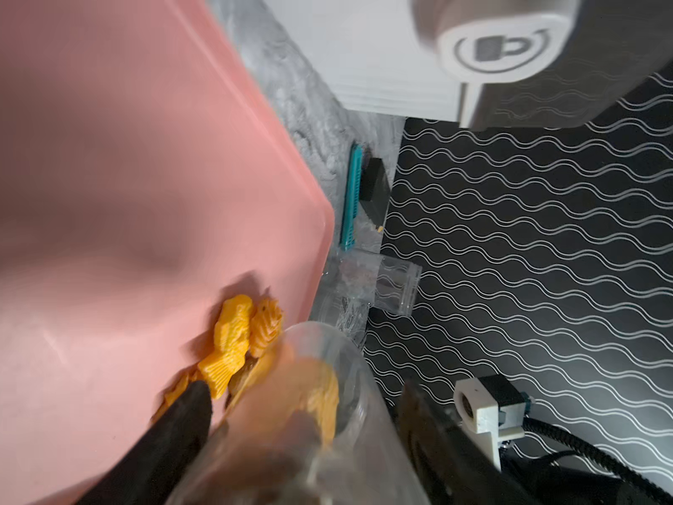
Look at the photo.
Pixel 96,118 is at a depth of 9.4 cm.
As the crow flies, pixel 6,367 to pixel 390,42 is 23.0 cm.
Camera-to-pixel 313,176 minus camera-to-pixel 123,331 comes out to 13.4 cm.
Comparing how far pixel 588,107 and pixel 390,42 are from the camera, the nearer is pixel 390,42.
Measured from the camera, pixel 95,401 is 11.8 cm away.
